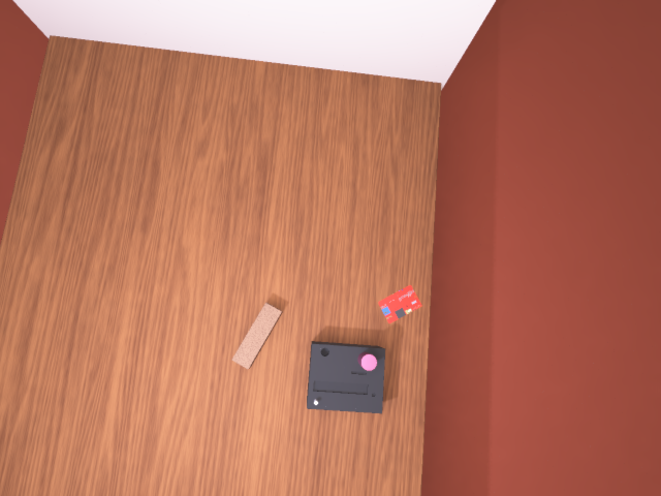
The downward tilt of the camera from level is 80°.
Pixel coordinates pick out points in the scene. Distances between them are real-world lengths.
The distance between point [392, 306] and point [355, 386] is 7.9 inches.
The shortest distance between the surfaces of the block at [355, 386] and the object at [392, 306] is 2.2 inches.
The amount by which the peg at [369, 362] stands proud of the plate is 2.0 inches.
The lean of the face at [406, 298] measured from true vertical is 90°.
